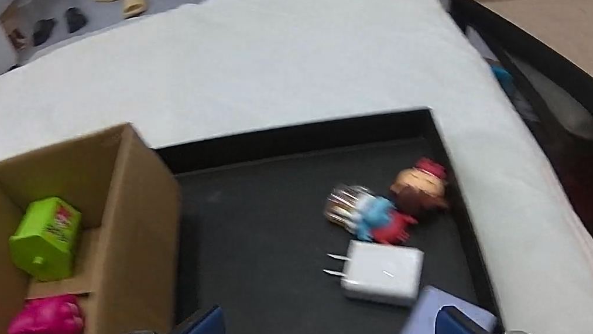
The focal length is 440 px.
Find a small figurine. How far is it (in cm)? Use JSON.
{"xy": [418, 188], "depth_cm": 28.8}
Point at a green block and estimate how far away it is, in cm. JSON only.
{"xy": [44, 239], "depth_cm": 26.4}
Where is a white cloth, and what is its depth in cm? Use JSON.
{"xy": [363, 40], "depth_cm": 45.7}
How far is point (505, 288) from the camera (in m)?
0.26
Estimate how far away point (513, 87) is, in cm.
45.8
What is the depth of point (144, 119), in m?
0.43
